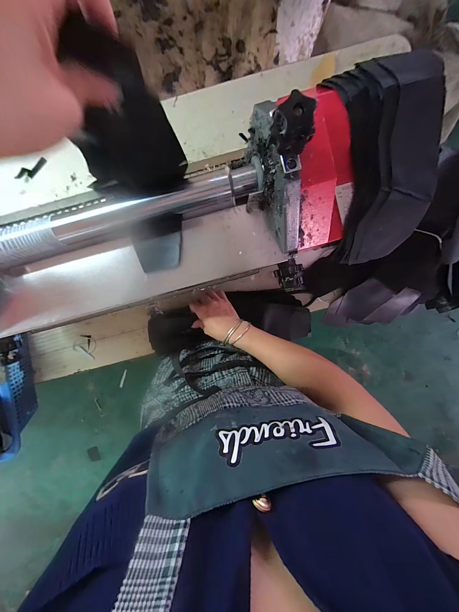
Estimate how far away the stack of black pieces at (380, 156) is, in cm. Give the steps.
Edge pixels: (374, 58), (391, 252)
Actual size ~ 28.0 cm
Apparent size = sqrt((391 - 374)**2 + (252 - 58)**2) = 195 px
Focal length ~ 240 px
Distance from the camera = focal length * actual size / apparent size = 240 * 28.0 / 195 = 34.5 cm
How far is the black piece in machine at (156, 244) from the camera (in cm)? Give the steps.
Edge pixels: (156, 217), (156, 272)
Actual size ~ 8.4 cm
Apparent size = 272 - 217 = 55 px
Distance from the camera = focal length * actual size / apparent size = 240 * 8.4 / 55 = 36.7 cm
